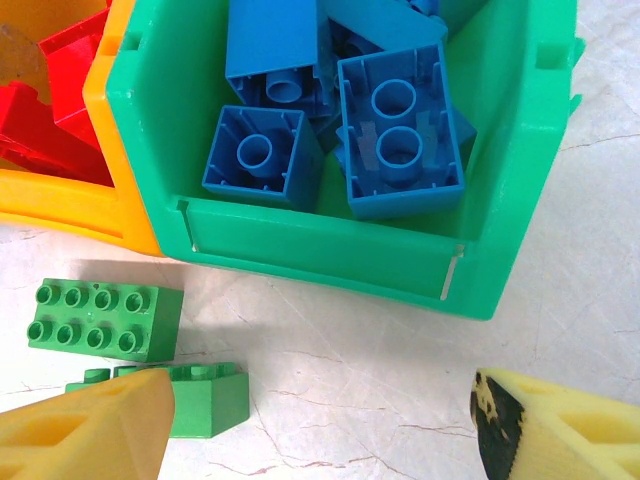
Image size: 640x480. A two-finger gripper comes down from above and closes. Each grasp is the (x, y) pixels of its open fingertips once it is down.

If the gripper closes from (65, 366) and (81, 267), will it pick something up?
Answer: Yes

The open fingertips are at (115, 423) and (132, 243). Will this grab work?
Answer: No

